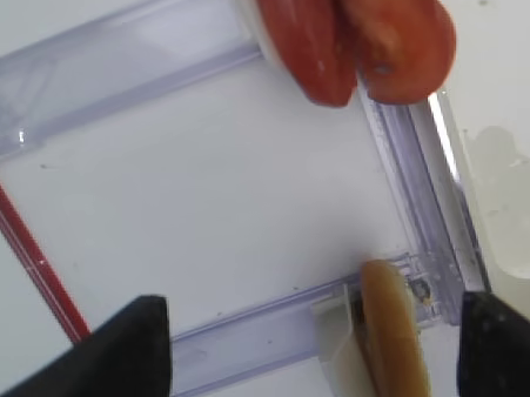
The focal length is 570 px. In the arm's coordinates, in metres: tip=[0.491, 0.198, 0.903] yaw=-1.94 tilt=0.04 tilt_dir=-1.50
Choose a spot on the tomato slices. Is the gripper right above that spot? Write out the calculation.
Tomato slices: at (349, 17)
Going straight down, the gripper lands at: (300, 161)
Gap right in the image: about 0.016 m
Gap up in the image: about 0.059 m
Image right, in the arm's axes = (cos(yaw), sin(yaw)) = (cos(-1.94), sin(-1.94)) = (-0.361, -0.933)
Image up, in the arm's axes = (-sin(yaw), cos(yaw)) = (0.933, -0.361)
Move = gap right * image right + gap up * image up = 0.016 * (-0.361, -0.933) + 0.059 * (0.933, -0.361) = (0.049, -0.036) m
Target = tip + move = (0.491, 0.198) + (0.049, -0.036) = (0.540, 0.162) m
Length of the move = sqrt(0.049^2 + (-0.036)^2) = 0.061 m
Lined up (within 0.02 m)? 0.061 >= 0.02, so no
